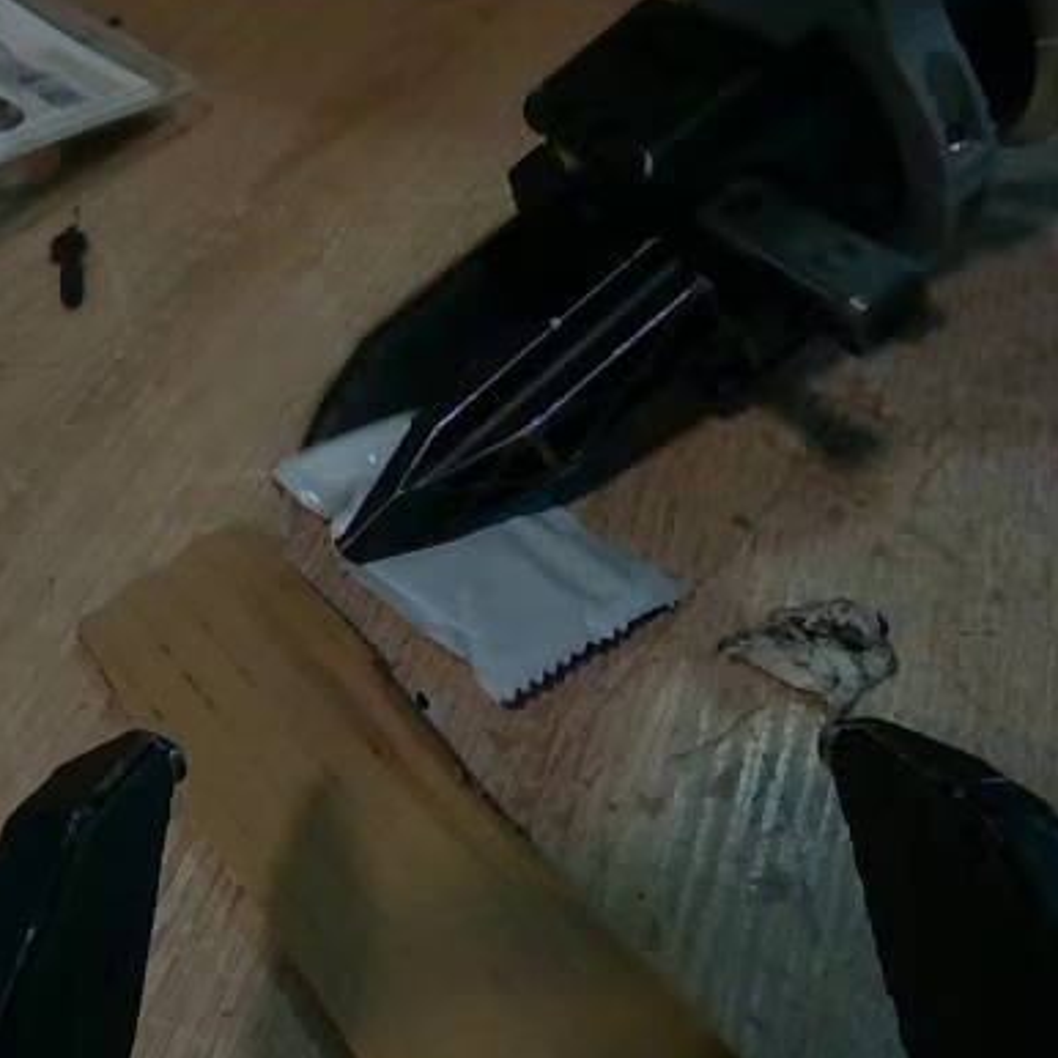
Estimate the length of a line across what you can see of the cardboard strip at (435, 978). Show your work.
Real size ≈ 3.9 cm
Endpoints: (348, 1057), (554, 872)
Size in the image = √((554 − 348)² + (1057 − 872)²) = 277 px
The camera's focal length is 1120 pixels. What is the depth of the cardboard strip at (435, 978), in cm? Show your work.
Depth = focal length × real size ÷ size in the image = 1120 × 3.9 ÷ 277 = 15.8 cm
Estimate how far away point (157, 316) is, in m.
0.270
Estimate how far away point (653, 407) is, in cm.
22.6
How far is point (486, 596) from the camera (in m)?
0.199
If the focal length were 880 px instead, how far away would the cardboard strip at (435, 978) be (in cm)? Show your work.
Depth = focal length × real size ÷ size in the image = 880 × 3.9 ÷ 277 = 12.4 cm
